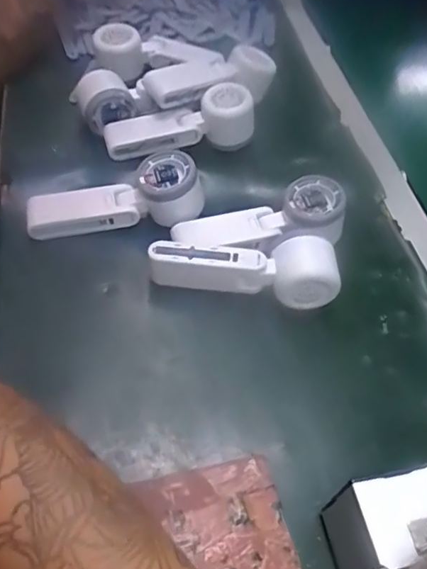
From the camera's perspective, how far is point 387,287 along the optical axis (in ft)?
1.633

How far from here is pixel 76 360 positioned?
434mm

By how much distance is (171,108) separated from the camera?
547mm

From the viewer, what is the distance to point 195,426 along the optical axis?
40.2 centimetres

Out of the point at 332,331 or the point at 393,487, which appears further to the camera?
the point at 332,331

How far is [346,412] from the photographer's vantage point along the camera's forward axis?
41.7cm

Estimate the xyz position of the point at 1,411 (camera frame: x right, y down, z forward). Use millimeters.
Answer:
(-109, 65, 270)

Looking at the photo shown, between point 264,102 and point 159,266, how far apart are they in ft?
0.910

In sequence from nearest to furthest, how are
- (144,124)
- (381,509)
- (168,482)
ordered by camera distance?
(381,509) < (168,482) < (144,124)

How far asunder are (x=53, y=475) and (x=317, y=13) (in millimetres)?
816

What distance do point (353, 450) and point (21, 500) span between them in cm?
25.5

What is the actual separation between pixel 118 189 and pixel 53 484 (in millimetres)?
311

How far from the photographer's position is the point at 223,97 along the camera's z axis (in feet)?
1.845

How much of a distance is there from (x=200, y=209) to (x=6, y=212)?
187mm

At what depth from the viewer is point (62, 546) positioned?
0.235m

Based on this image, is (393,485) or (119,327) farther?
(119,327)

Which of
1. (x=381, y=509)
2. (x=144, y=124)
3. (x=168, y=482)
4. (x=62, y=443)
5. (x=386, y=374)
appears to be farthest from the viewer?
(x=144, y=124)

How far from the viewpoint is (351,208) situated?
548 millimetres

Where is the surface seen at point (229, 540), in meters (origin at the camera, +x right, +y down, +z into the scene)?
(0.010, 0.158, 0.322)

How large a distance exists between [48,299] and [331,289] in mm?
249

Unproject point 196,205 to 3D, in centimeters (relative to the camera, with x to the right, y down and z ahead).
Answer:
(-1.6, -7.5, 49.5)

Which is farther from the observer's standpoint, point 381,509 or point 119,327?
point 119,327

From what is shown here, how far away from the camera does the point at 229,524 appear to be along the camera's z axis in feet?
1.075
